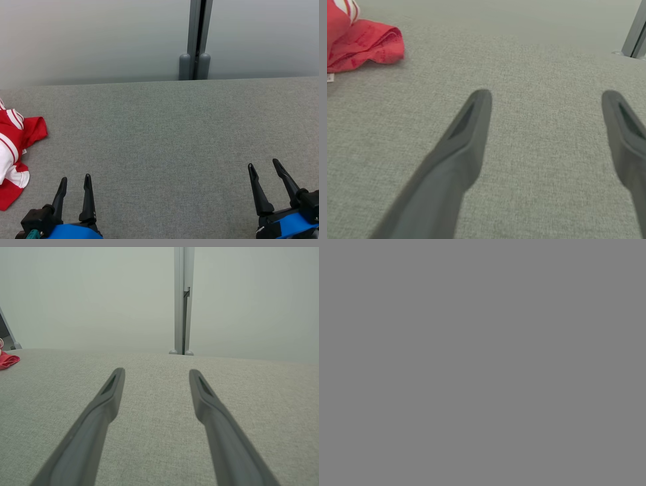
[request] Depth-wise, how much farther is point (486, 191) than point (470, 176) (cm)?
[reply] Depth difference is 11.6 cm.
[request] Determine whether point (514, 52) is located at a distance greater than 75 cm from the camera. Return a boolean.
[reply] false
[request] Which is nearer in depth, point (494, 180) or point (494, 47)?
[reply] The nearer one is point (494, 180).
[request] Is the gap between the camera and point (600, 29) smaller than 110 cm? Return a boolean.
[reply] true
